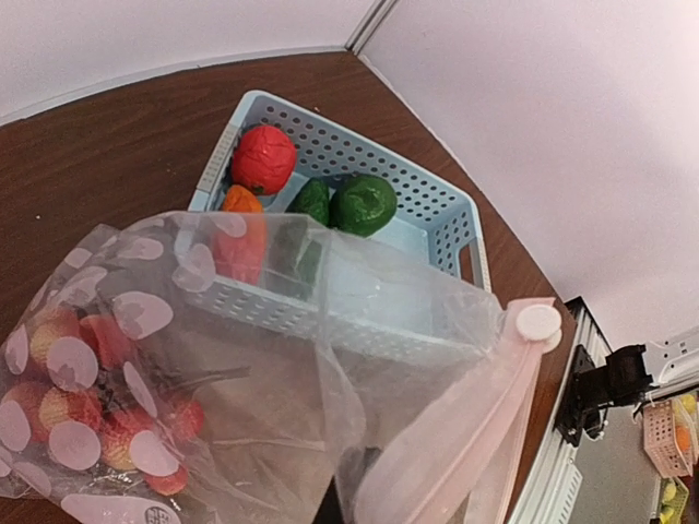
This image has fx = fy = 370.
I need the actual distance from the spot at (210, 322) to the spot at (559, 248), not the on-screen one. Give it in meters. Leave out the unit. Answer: 0.628
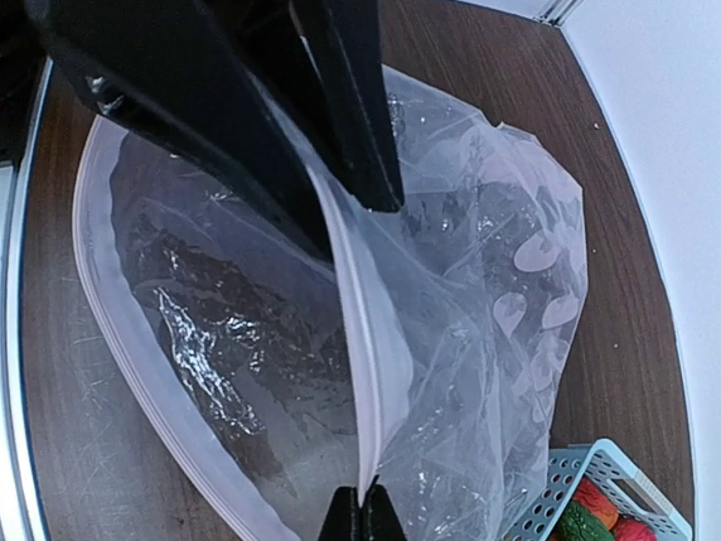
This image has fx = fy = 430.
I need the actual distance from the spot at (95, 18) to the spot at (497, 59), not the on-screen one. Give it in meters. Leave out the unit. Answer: 0.553
